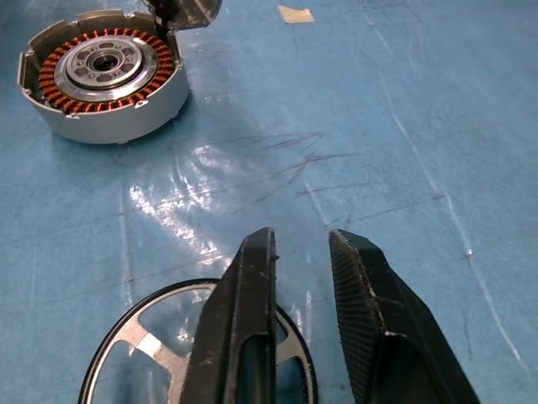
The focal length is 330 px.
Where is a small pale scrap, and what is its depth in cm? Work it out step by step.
Pixel: (296, 14)
Edge pixels: (281, 14), (312, 14)
Size in pixels = 312 - 281 = 31 px
Real size ≈ 2.6 cm
Depth = focal length × real size / size in pixels = 330 × 2.6 / 31 = 27.7 cm
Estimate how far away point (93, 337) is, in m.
0.15
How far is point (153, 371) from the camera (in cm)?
14.6
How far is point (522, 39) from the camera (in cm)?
26.6
